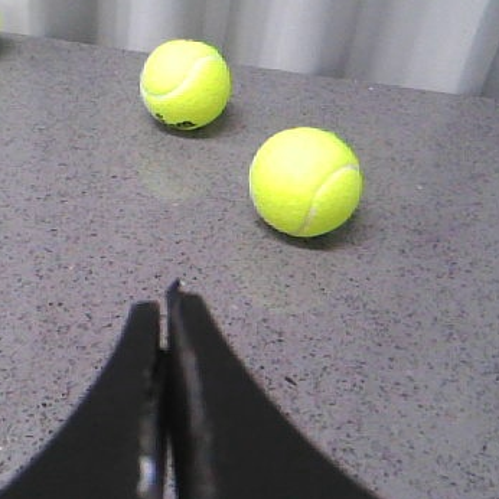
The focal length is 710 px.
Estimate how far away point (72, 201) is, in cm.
44.8
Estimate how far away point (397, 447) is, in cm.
31.7
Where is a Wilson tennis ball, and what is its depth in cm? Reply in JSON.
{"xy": [183, 75], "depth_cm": 50.4}
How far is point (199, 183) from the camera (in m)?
0.479
